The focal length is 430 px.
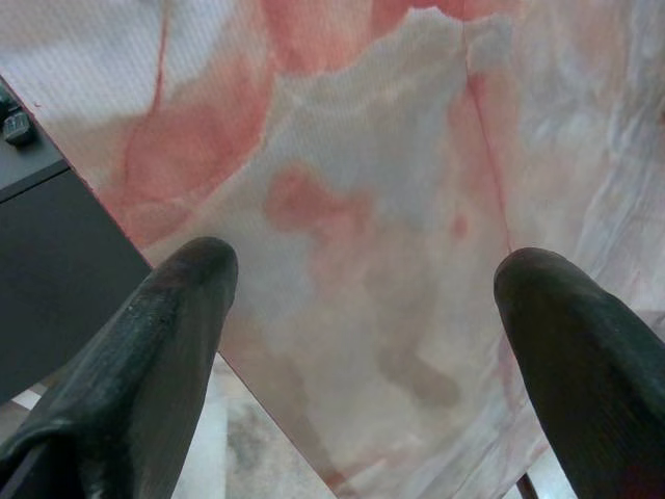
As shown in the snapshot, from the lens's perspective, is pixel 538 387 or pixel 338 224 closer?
pixel 538 387

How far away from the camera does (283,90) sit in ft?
0.363

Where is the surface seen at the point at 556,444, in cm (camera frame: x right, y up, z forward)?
(3.9, -3.4, 7.5)

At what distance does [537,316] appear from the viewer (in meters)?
0.081

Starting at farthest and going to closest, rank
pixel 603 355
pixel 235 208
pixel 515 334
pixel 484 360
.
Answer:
pixel 484 360 > pixel 235 208 > pixel 515 334 > pixel 603 355

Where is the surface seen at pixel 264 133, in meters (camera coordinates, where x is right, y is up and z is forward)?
(-0.019, 0.031, 0.112)

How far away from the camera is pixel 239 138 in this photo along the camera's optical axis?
0.109 m

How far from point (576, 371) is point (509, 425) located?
1.058 ft

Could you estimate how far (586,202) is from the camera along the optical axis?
248 mm

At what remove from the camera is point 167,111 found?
0.097 m

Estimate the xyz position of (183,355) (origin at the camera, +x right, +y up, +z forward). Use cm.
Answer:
(-2.5, -1.7, 7.0)

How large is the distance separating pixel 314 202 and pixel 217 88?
0.145ft

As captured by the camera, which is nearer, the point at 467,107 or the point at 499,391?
the point at 467,107

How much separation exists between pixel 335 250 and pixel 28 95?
3.58 inches

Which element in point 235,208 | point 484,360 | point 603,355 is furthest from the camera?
point 484,360

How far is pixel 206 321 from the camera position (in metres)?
0.084

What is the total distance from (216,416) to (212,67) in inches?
35.12

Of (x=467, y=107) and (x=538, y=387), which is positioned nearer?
(x=538, y=387)

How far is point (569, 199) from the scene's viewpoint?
0.232 metres

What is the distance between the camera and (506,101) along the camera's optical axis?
166 mm

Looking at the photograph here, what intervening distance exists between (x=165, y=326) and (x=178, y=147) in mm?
53

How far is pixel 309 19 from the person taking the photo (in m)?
0.107
